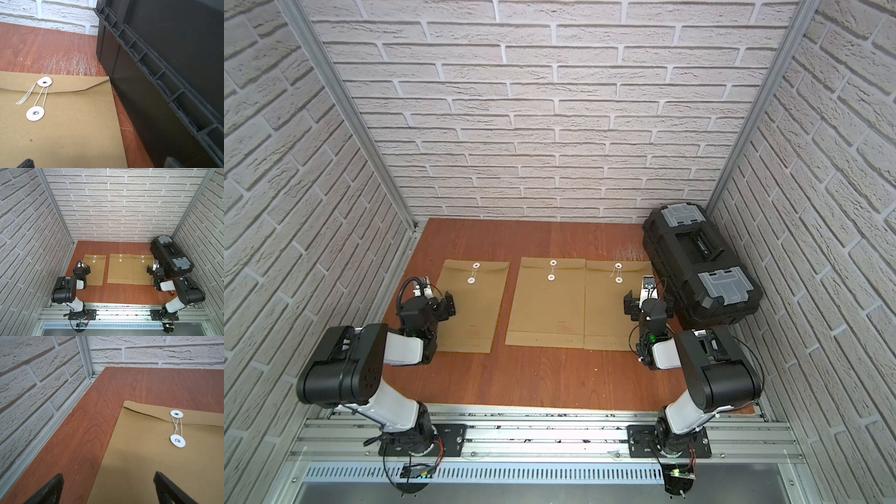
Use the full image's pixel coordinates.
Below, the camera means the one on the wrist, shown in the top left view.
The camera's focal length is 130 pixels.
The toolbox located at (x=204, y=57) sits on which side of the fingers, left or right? Right
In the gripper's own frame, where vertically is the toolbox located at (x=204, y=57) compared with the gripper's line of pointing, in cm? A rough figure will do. Up by 6cm
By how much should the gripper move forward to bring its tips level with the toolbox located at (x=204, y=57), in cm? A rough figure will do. 4cm
